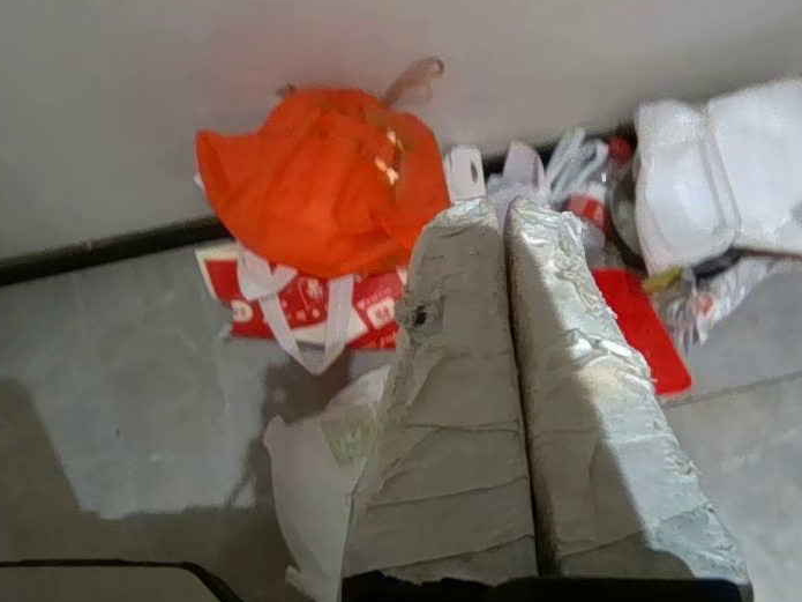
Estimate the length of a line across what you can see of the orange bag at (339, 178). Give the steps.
True size ≈ 22.9 cm
Endpoints: (212, 205), (440, 158)
Size in the image = √((440 − 212)² + (205 − 158)²) = 233 px
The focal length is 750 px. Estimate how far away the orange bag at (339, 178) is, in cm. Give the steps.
Distance from the camera = focal length × true size ÷ size in the image = 750 × 22.9 ÷ 233 = 73.7 cm
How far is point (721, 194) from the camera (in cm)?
85.8
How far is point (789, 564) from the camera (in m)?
0.794
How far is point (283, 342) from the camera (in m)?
0.792
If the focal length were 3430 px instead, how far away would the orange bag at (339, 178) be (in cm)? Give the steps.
Distance from the camera = focal length × true size ÷ size in the image = 3430 × 22.9 ÷ 233 = 337.1 cm
